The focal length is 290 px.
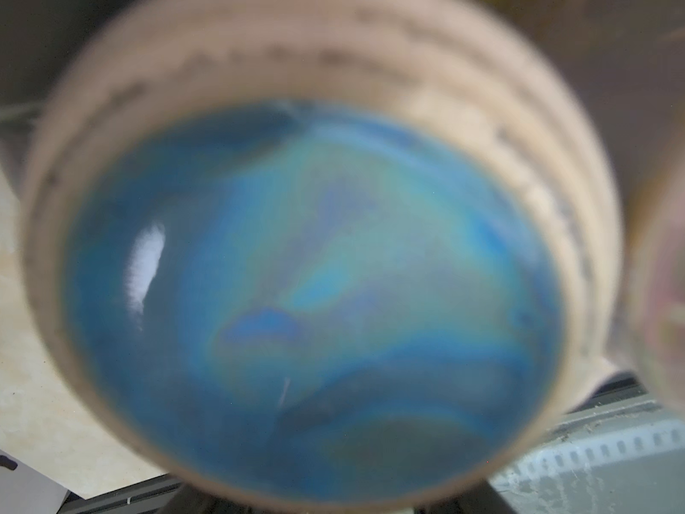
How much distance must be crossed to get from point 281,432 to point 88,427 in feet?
1.027

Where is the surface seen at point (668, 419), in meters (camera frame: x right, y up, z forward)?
(0.228, -0.106, 0.213)

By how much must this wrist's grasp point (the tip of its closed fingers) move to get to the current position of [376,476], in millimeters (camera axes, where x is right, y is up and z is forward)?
(10, 9, -41)

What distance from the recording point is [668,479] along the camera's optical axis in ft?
0.811

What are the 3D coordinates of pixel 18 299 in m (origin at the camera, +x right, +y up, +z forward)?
(-0.224, -0.027, 0.193)

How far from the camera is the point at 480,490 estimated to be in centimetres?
6.4

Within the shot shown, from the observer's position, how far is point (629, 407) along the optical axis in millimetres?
210

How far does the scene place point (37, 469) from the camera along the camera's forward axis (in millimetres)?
308

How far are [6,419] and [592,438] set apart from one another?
1.656 feet

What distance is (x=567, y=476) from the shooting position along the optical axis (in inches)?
9.94

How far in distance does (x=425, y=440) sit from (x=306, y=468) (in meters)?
0.026

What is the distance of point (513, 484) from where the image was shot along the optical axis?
26.1cm

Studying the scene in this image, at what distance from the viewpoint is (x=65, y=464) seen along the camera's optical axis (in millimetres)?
300

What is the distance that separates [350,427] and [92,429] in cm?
33.5

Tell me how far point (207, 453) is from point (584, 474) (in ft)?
1.045

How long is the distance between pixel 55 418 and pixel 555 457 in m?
0.434

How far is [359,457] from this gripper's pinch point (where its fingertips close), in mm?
43

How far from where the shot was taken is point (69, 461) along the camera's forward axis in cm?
29.7

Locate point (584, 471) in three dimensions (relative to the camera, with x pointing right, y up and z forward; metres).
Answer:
(0.197, -0.163, 0.248)

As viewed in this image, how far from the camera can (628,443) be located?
0.228m
